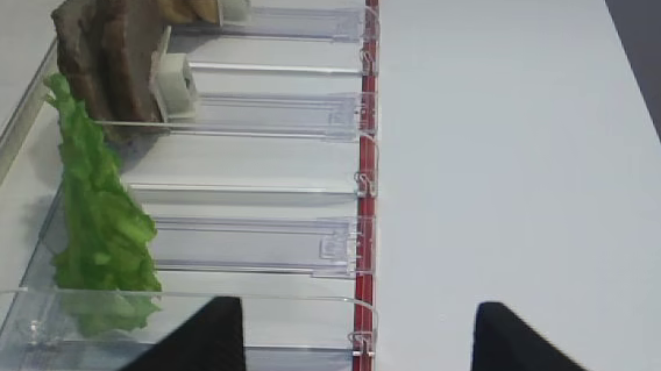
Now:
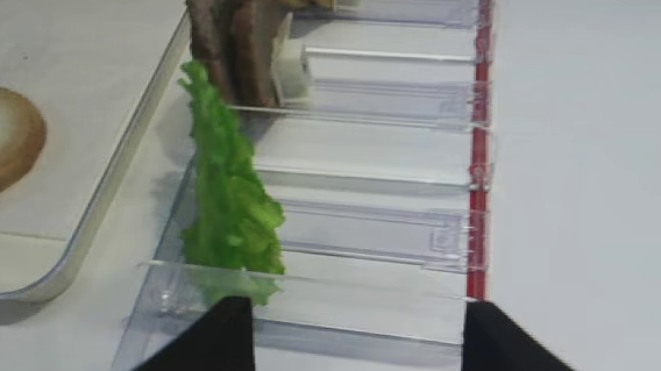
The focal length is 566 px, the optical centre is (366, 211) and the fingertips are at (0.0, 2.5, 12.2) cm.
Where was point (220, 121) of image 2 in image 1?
[82, 134]
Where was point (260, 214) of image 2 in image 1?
[129, 229]
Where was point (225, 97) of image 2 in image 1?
[98, 112]
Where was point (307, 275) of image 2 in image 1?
[189, 290]
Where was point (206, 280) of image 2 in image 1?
[80, 307]
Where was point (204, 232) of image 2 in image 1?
[73, 254]
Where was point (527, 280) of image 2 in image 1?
[413, 281]
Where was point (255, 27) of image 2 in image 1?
[128, 40]
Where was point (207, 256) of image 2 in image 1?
[77, 279]
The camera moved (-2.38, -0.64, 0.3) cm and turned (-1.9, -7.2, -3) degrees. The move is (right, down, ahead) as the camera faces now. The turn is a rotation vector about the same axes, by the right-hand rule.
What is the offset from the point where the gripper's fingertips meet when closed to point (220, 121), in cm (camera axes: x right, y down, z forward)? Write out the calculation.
Match in image 1: (82, 134)
Lens distortion: small
With the camera's turn undone = (82, 134) rotated by (1.9, 7.2, 3) degrees = (170, 107)
Parallax in x = 170 - 220 = -50 px
Pixels from centre = 170 - 366 = -196 px
Depth = (focal length * move right - pixels from centre * move ahead) / parallax = (566 * (-2.38) - (-196) * 0.3) / (-50) = (-1347.08 - (-58.8)) / (-50) = -1288.28 / (-50) = 25.8 cm
Right of the camera = (x - centre x) * depth / focal length = (220 - 366) * 25.8 / 566 = -6.7 cm
Down from the camera = (y - centre y) * depth / focal length = (121 - 211) * 25.8 / 566 = -4.1 cm
Offset = (right, down, depth) - fingertips = (-6.7, -4.1, 25.8) - (0.0, 2.5, 12.2) = (-6.7, -6.6, 13.6) cm
Would the fingertips close on that exact spot? no
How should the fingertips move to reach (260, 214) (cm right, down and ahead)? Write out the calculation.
Match in image 1: (129, 229)
Lens distortion: small
With the camera's turn undone = (129, 229) rotated by (1.9, 7.2, 3) degrees = (209, 200)
Parallax in x = 209 - 260 = -51 px
Pixels from centre = 209 - 366 = -157 px
Depth = (focal length * move right - pixels from centre * move ahead) / parallax = (566 * (-2.38) - (-157) * 0.3) / (-51) = (-1347.08 - (-47.1)) / (-51) = -1299.98 / (-51) = 25.5 cm
Right of the camera = (x - centre x) * depth / focal length = (260 - 366) * 25.5 / 566 = -4.8 cm
Down from the camera = (y - centre y) * depth / focal length = (214 - 211) * 25.5 / 566 = 0.1 cm
Offset = (right, down, depth) - fingertips = (-4.8, 0.1, 25.5) - (0.0, 2.5, 12.2) = (-4.8, -2.4, 13.3) cm
Would the fingertips close on that exact spot? no
